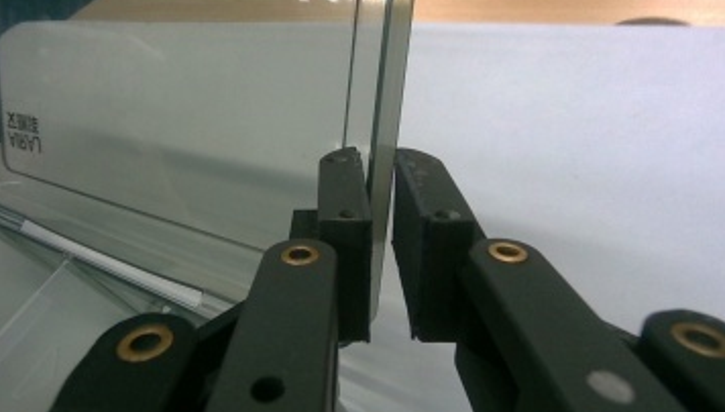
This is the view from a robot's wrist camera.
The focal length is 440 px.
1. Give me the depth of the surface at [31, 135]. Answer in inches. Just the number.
7.2
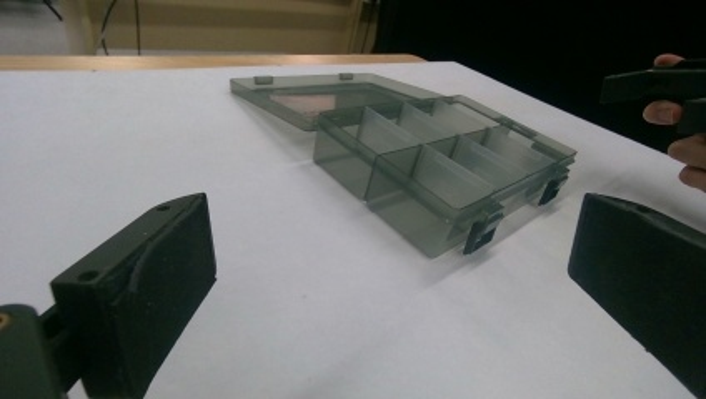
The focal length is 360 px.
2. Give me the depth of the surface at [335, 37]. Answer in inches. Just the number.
71.1
